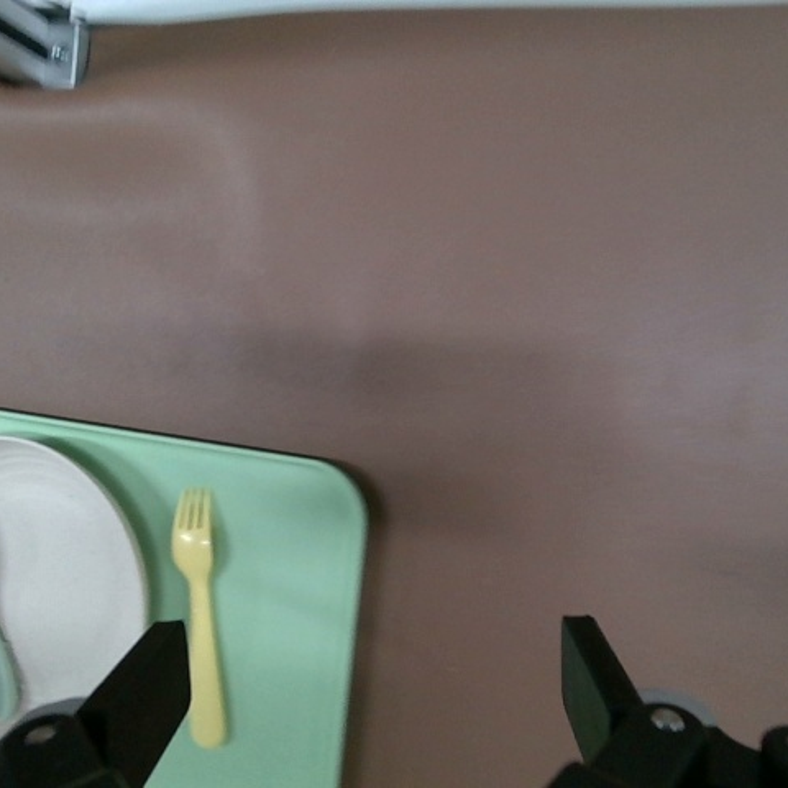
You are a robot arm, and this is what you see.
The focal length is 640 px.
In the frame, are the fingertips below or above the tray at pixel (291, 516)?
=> Below
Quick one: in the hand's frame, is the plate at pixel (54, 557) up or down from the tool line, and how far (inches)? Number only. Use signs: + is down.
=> +2.8
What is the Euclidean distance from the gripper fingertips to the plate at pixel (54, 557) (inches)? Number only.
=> 12.9
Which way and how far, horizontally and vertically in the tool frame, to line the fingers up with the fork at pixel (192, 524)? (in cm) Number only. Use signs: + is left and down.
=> [+12.2, +4.2]
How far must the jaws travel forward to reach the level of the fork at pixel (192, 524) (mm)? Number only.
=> 213
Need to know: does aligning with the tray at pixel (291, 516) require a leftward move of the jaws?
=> Yep
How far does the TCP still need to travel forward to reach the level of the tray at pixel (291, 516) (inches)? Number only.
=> 7.9
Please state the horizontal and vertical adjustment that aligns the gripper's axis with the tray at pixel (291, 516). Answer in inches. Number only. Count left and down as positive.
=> [+2.4, +1.3]
